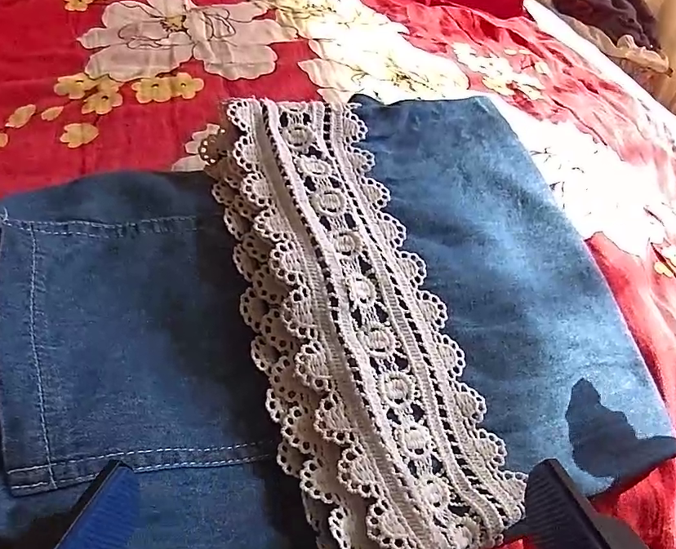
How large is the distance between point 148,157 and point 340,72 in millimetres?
160

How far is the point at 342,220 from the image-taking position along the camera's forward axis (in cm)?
19.9

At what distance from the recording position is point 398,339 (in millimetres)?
183

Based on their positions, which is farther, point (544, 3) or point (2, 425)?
point (544, 3)

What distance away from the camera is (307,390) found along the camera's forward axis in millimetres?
166

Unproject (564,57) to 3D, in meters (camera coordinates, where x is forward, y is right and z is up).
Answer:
(0.486, 0.250, 0.249)

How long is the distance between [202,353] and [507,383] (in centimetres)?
12.1

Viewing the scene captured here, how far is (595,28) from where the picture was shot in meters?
1.35

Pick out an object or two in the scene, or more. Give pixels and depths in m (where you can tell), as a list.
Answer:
- white lace band [371, 367]
- red floral bedspread [20, 58]: 0.288 m

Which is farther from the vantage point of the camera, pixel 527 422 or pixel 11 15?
pixel 11 15

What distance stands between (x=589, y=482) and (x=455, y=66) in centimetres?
35.6

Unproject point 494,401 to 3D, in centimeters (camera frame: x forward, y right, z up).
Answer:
(18.8, 6.2, -4.9)

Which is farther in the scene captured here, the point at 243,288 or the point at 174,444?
the point at 243,288

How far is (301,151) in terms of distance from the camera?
216 millimetres

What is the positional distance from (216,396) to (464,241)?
13.2 centimetres

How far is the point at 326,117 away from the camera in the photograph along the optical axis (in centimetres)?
23.2

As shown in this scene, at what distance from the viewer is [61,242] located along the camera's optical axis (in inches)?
6.54

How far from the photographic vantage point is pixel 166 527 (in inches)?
5.01
